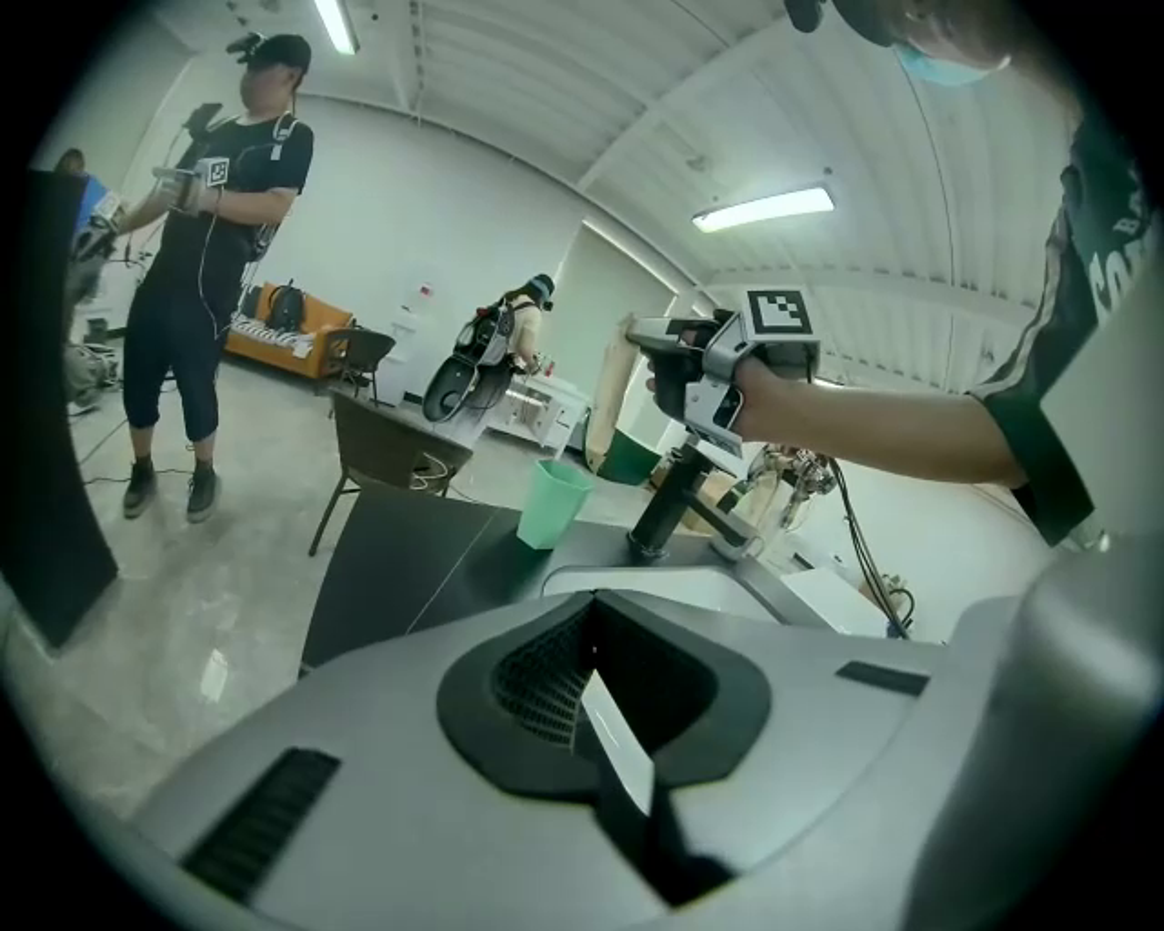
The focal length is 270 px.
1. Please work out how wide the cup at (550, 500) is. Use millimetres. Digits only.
59
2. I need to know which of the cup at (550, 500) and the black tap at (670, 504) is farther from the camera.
black tap
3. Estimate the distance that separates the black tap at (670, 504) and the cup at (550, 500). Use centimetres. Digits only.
20.0
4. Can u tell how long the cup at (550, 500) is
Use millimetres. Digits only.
108
